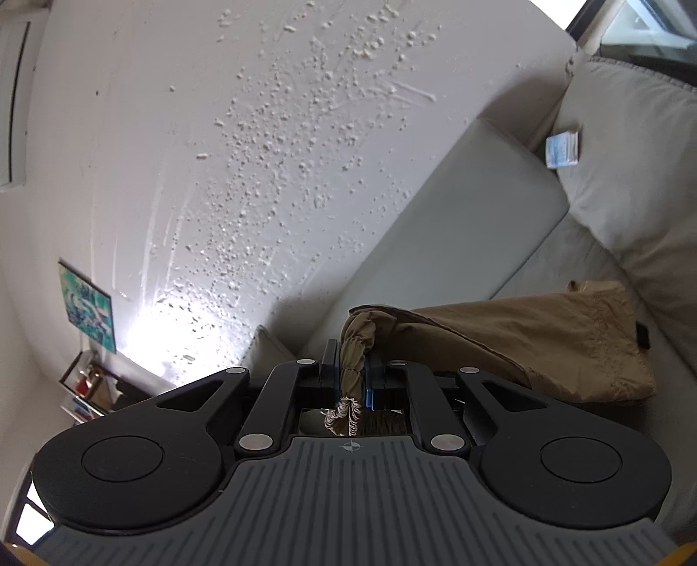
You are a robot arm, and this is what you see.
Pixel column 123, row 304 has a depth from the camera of 120 cm.
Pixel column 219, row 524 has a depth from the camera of 4 cm.
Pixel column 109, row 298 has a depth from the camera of 119 cm.
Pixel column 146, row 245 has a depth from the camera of 99 cm.
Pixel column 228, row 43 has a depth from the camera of 60 cm.
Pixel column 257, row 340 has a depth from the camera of 111 cm.
